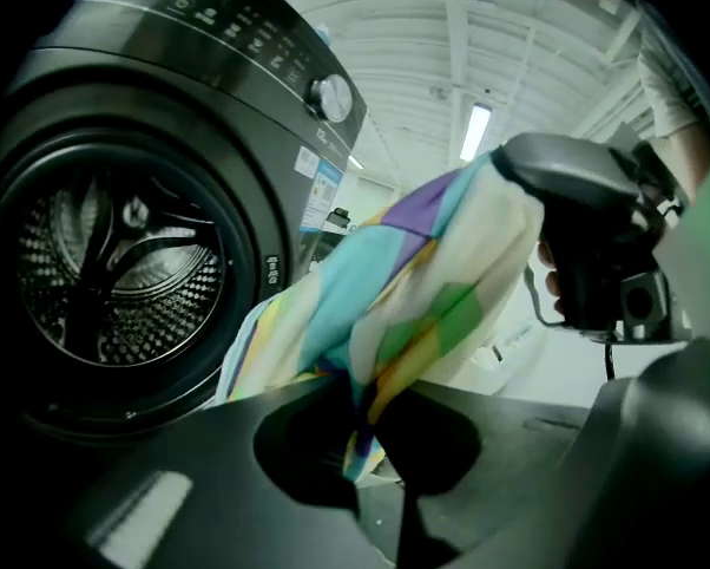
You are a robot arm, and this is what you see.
Operator: Answer this for the image: the spot at pixel x=350, y=197 closer to the camera than the spot at pixel x=267, y=151? (Y/N)
Robot: N
Operator: If I'm looking through this camera, how far away is the spot at pixel x=294, y=123, in inches?
Robot: Roughly 6.2 in
Operator: Work out how far the spot at pixel x=245, y=274 is from the camera's viewpoint. Measure in inches.
Robot: Roughly 9.1 in
Operator: how far apart the spot at pixel x=294, y=123 and the spot at pixel x=341, y=169
Measure in inches.
Robot: Roughly 4.7 in
Operator: Not the pixel distance, the real one: how far is the spot at pixel x=245, y=274 from the spot at pixel x=267, y=151, in inches?
Robot: Roughly 6.4 in
Operator: Am I right that the spot at pixel x=341, y=169 is closer to the camera than the spot at pixel x=227, y=151, or not? (Y/N)
Robot: N
Operator: Tell me the distance from the viewpoint to the spot at pixel x=304, y=247. Measure in inches.
Robot: Roughly 11.4 in
